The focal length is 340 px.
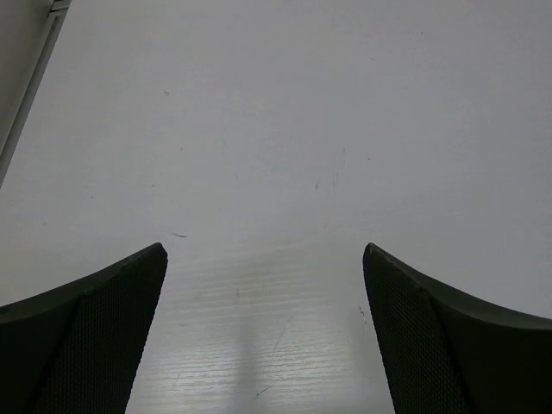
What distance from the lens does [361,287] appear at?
222 millimetres

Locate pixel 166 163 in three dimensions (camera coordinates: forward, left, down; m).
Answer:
(0.298, 0.097, -0.041)

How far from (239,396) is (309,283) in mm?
81

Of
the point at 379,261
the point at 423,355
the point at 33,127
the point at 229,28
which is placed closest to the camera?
the point at 423,355

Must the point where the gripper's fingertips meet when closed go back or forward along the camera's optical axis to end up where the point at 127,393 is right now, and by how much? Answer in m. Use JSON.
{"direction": "back", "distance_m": 0.040}

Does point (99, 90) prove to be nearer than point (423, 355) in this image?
No

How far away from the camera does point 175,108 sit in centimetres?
33.2

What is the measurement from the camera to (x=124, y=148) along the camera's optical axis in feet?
1.03

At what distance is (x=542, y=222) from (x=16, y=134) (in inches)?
19.57

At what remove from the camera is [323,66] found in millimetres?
333

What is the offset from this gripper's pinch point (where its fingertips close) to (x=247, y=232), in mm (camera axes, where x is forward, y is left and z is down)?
(104, 15, 0)

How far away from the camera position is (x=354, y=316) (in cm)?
21.4

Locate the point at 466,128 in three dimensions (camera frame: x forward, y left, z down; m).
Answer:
(0.273, -0.155, -0.067)

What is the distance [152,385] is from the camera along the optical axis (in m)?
0.21

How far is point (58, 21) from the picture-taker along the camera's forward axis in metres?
0.49

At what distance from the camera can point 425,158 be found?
0.869 feet

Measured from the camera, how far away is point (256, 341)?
0.704 feet

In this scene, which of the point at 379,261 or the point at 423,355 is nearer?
the point at 423,355

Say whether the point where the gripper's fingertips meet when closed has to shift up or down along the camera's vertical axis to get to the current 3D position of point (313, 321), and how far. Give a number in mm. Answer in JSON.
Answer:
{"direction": "down", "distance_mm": 54}

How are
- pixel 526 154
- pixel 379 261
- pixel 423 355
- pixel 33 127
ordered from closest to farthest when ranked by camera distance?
pixel 423 355
pixel 379 261
pixel 526 154
pixel 33 127

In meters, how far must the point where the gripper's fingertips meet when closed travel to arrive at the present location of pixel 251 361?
0.10

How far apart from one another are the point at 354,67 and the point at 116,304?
1.003ft

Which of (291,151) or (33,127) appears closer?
(291,151)

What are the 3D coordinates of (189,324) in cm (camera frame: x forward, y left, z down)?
(22.5, 5.8, 7.6)

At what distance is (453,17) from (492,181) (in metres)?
0.20

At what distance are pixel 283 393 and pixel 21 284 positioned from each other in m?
0.21

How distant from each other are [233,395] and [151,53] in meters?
0.36
